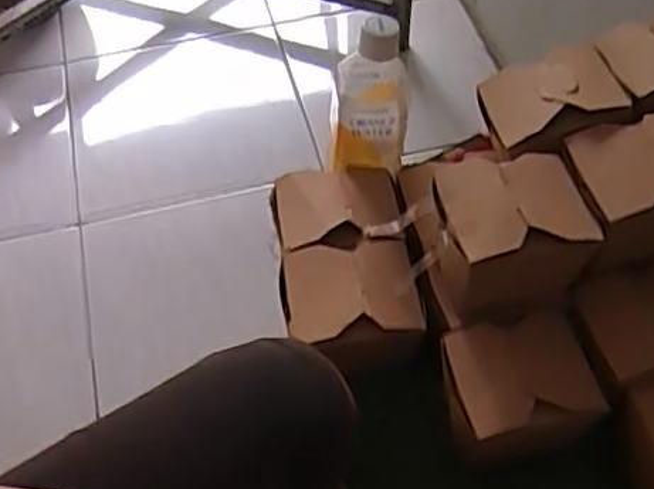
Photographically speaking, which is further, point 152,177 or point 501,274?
point 152,177

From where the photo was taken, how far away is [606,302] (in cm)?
60.7

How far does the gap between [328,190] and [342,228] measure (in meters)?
0.05

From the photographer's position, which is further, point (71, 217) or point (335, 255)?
point (71, 217)

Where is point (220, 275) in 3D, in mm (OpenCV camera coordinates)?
(-181, 53, 1416)

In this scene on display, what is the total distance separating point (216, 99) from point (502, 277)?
1.51 metres

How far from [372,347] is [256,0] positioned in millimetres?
1303

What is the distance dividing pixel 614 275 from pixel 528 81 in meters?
0.16

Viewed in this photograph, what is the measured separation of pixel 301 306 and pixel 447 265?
12.1 centimetres

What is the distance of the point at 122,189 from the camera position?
199.4cm

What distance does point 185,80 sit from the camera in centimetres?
185.2

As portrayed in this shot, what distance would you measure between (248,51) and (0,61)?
0.49 meters

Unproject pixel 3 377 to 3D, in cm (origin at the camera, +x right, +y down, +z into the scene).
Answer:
(-48.7, 20.1, 126.3)

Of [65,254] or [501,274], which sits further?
[65,254]

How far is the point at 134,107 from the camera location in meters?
1.94

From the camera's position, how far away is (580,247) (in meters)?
0.55

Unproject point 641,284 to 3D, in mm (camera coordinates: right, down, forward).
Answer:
(234, 30, 608)

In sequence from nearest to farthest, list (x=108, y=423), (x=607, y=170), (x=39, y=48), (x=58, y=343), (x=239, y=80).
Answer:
1. (x=108, y=423)
2. (x=607, y=170)
3. (x=58, y=343)
4. (x=39, y=48)
5. (x=239, y=80)

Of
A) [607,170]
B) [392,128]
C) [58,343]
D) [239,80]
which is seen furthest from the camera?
[239,80]

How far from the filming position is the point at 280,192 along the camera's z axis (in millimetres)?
689

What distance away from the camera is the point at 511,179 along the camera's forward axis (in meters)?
0.57

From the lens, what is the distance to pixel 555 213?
0.55m

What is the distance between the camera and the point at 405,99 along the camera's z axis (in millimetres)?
678
